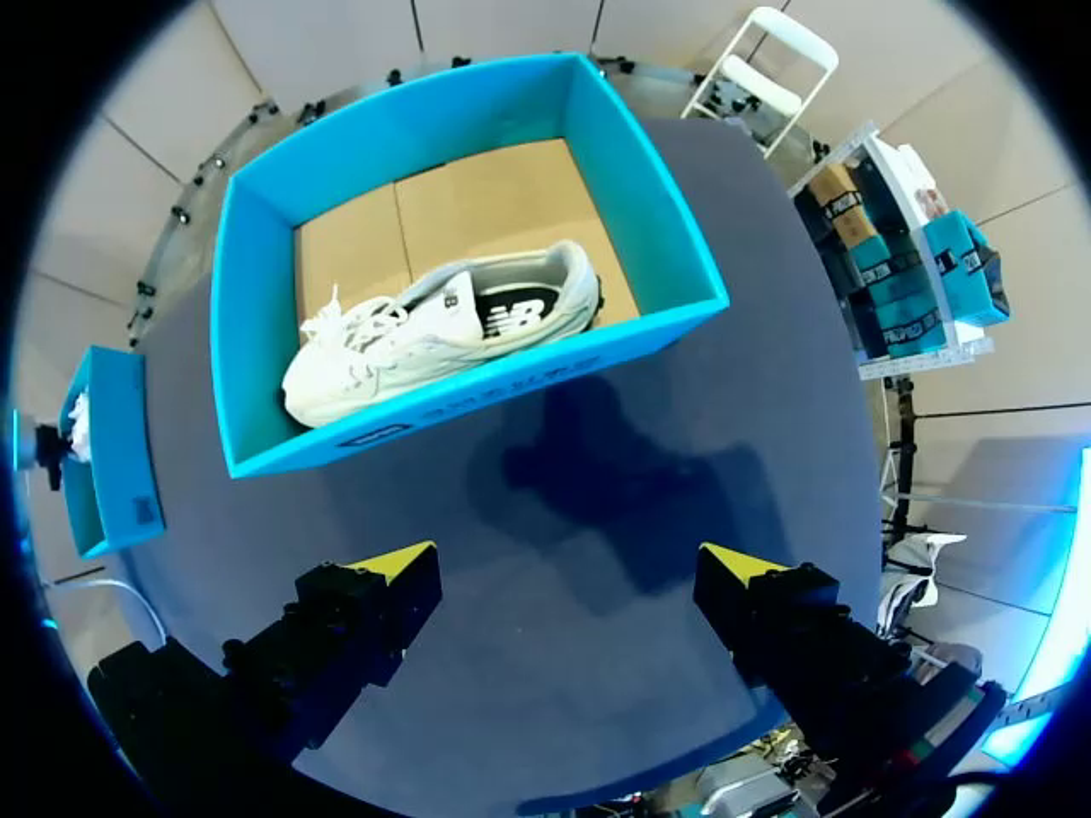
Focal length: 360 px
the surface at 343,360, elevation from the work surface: 89 millimetres
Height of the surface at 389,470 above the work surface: 0 millimetres
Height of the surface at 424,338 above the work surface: 109 millimetres
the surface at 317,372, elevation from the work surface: 80 millimetres
